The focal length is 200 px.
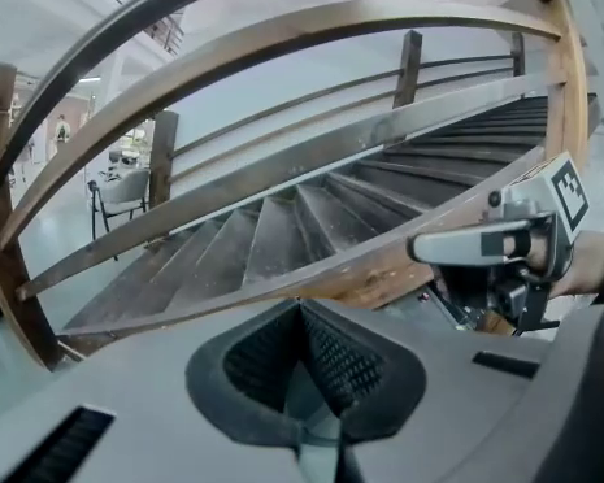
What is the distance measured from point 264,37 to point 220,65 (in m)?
0.075

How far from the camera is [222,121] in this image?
142.6 cm

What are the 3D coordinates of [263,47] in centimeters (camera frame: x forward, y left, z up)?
(18.5, 5.4, 26.2)

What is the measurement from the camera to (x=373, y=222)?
827mm

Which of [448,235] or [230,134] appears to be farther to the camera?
[230,134]

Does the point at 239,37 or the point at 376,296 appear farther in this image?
the point at 376,296

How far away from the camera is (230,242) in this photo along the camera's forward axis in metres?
1.062

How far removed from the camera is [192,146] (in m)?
1.488

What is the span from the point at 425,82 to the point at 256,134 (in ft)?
5.592

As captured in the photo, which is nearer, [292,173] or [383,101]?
[292,173]

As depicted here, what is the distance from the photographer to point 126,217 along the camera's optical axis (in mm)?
1922

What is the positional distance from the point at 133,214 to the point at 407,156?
2788 mm

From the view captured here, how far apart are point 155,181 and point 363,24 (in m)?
1.942

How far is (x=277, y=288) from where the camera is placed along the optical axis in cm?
49.9

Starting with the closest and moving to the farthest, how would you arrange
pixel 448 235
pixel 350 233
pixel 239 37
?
pixel 448 235
pixel 239 37
pixel 350 233

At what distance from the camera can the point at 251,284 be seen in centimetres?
54.2

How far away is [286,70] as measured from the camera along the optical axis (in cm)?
129.3

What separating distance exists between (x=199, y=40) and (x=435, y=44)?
2386mm

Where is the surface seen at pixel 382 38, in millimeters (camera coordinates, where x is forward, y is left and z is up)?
(1158, -787, 1852)

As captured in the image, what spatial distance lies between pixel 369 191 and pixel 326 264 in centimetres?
52.7

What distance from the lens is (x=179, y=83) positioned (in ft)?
0.632

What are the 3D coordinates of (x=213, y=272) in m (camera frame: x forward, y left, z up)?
(0.780, 0.361, -0.134)

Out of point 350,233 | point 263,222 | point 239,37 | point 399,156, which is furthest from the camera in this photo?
point 399,156
